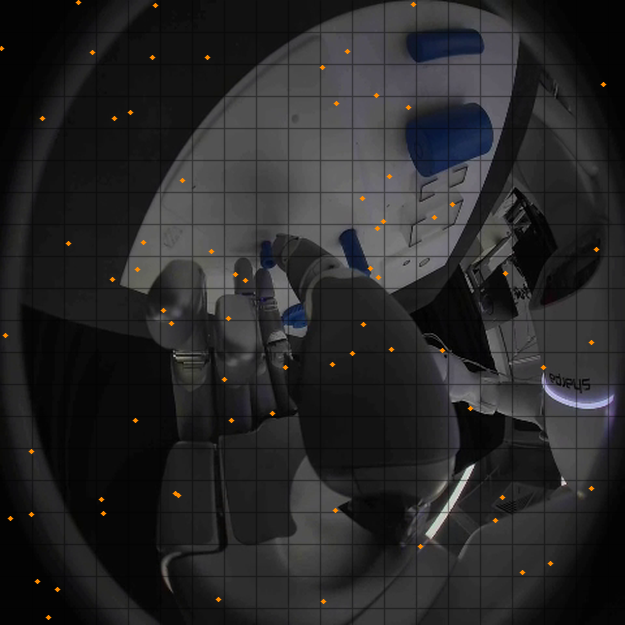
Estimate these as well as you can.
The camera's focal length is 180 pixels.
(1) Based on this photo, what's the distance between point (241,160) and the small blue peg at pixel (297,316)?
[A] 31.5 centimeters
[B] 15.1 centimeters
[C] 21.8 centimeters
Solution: C
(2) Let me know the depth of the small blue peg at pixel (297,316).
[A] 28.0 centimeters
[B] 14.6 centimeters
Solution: A
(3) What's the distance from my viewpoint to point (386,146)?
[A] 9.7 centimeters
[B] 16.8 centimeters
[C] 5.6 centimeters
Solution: A
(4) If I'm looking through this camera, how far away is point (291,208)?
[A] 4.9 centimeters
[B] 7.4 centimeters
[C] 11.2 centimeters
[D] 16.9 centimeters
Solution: C
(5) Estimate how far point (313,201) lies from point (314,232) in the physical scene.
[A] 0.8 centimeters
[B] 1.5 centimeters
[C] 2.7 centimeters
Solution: C
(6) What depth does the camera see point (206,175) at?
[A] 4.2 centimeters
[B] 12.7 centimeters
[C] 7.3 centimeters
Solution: C
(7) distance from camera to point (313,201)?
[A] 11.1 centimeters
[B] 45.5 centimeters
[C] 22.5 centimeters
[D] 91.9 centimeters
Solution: A
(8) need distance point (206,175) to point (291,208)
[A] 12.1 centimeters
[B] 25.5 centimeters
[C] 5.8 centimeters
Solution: C
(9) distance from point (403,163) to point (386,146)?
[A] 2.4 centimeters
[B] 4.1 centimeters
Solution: A
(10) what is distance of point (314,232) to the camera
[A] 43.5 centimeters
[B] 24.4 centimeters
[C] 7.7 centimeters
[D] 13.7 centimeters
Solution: D
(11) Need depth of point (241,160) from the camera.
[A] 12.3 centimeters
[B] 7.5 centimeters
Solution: B
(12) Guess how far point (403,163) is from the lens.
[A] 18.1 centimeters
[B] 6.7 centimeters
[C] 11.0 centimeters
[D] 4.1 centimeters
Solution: C
